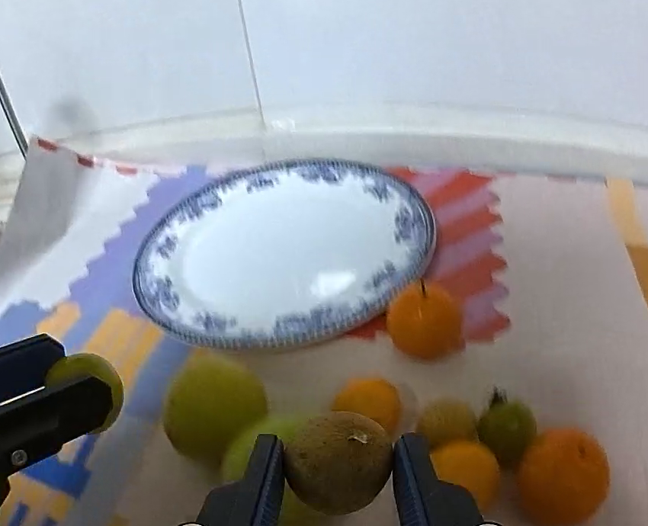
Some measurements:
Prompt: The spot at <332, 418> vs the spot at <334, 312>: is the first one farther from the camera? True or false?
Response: false

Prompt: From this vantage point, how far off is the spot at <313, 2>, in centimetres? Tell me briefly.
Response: Around 34.4 centimeters.

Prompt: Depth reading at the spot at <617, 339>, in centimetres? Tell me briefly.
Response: Estimated at 23.5 centimeters.

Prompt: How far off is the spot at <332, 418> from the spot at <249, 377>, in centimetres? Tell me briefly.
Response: 9.8 centimeters

